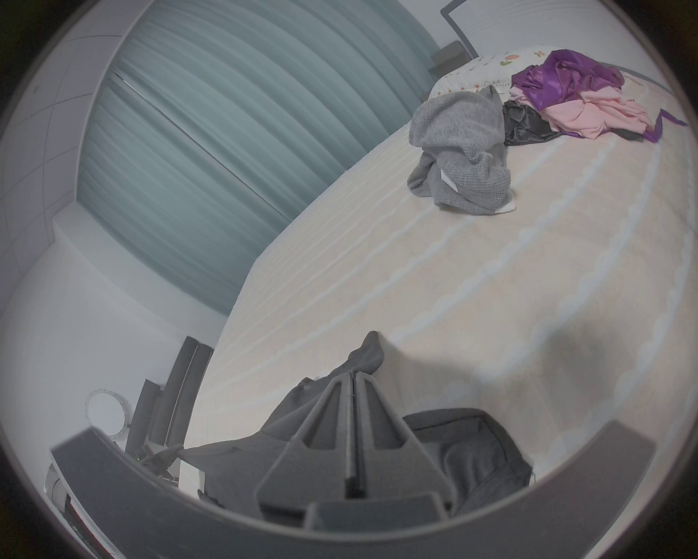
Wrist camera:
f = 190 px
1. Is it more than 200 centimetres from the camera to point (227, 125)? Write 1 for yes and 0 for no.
0
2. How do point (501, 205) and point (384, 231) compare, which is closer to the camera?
point (501, 205)
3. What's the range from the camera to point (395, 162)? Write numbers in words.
fifty centimetres
